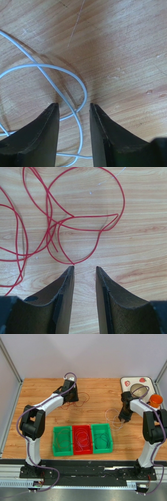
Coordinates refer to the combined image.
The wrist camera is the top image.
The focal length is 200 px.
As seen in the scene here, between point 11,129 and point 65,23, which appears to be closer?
point 65,23

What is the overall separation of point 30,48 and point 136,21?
6.8 cm

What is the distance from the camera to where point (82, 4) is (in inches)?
4.39

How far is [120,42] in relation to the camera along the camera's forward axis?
4.93 inches

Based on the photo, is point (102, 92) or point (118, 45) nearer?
point (118, 45)

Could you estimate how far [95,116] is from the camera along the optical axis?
111 millimetres

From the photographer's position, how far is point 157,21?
0.388 feet

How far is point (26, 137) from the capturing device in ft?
0.260

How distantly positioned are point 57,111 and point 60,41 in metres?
0.046

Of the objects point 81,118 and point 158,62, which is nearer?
point 158,62

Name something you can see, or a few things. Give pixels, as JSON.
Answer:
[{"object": "white cable", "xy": [19, 67]}]

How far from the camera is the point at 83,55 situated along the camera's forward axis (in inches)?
5.10

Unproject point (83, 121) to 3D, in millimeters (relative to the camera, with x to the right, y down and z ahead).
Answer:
(0, 31, 164)

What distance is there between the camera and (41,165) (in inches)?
2.85

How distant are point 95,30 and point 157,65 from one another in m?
0.050

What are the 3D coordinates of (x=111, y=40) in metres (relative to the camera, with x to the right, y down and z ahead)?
(0.017, -0.027, 0.124)

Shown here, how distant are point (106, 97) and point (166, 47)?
0.054 metres

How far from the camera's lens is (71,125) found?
166 millimetres
